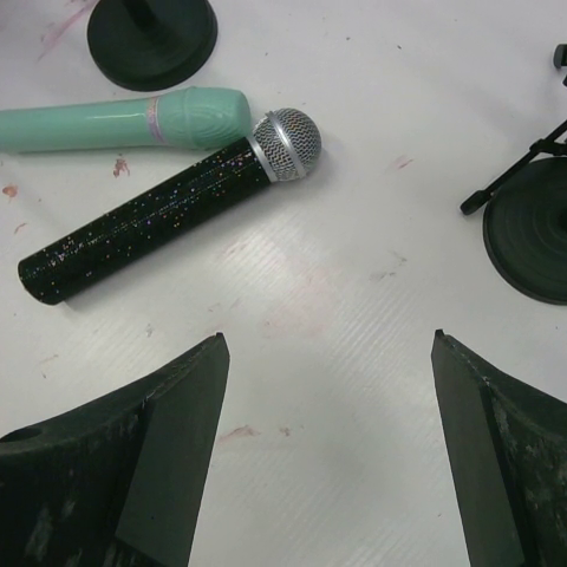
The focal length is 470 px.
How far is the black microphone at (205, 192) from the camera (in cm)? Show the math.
Real size ≈ 22.7 cm
Endpoints: (34, 296), (315, 127)
Size in the image = √((315 − 34)² + (296 − 127)²) = 328 px
Depth = focal length × real size / size in the image = 470 × 22.7 / 328 = 32.5 cm
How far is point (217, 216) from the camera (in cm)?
35.7
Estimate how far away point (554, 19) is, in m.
0.381
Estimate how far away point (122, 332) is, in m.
0.340
